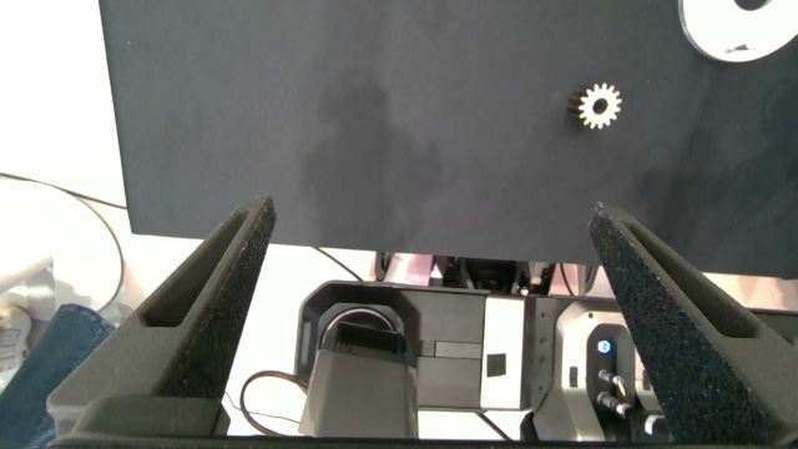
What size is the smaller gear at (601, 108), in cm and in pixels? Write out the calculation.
Actual span ≈ 4.0 cm
Endpoints: (584, 91), (613, 119)
Span in pixels = √((613 − 584)² + (119 − 91)²) = 40 px
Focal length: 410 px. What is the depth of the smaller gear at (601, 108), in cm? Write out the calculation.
Distance from the camera = focal length × actual span / span in pixels = 410 × 4.0 / 40 = 41.0 cm
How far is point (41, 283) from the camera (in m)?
1.255
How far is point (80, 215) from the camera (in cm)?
119.9
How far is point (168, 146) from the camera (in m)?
0.392
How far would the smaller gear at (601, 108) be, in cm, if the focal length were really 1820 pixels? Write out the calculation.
Distance from the camera = focal length × actual span / span in pixels = 1820 × 4.0 / 40 = 182.0 cm
